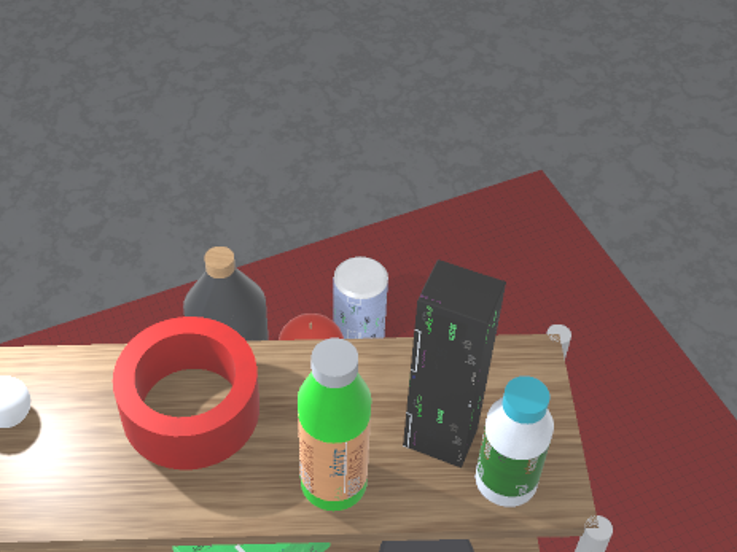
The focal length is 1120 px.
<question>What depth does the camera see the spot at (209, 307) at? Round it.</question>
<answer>1.1 m.</answer>
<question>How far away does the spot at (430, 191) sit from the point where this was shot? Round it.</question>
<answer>2.5 m.</answer>
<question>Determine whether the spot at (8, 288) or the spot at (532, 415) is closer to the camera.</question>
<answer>The spot at (532, 415).</answer>
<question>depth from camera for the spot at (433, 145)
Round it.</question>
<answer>2.6 m.</answer>
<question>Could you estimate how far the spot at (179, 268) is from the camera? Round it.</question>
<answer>2.3 m.</answer>
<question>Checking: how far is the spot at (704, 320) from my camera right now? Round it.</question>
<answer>2.3 m.</answer>
